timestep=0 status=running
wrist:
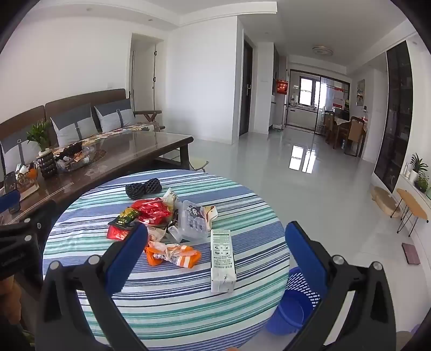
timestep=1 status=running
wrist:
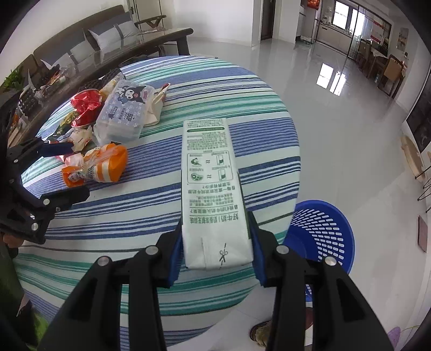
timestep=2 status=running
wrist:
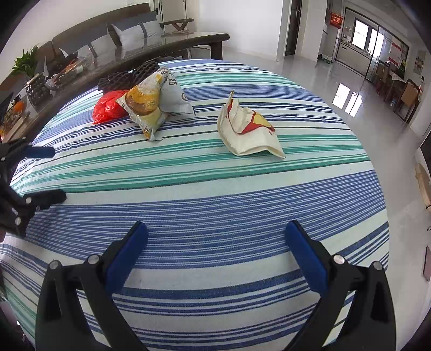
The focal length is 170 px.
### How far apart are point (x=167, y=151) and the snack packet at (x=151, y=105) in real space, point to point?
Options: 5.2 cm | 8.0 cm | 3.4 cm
5.2 cm

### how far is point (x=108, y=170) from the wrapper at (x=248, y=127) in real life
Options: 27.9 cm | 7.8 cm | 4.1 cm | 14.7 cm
14.7 cm

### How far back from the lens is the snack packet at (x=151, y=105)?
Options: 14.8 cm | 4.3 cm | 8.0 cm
14.8 cm

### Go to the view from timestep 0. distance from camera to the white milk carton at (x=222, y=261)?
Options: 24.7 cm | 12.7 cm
24.7 cm

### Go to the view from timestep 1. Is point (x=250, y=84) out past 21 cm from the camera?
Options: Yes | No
Yes

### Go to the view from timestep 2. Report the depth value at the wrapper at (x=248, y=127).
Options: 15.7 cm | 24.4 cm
15.7 cm

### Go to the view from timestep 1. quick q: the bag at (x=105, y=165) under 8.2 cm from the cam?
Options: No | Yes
No

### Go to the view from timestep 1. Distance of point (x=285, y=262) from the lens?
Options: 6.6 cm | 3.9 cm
6.6 cm

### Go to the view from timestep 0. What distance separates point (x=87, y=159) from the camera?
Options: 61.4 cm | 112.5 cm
61.4 cm

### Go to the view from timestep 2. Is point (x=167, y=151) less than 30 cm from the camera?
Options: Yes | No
Yes

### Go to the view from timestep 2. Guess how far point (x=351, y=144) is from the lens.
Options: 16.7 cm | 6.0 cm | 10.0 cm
16.7 cm

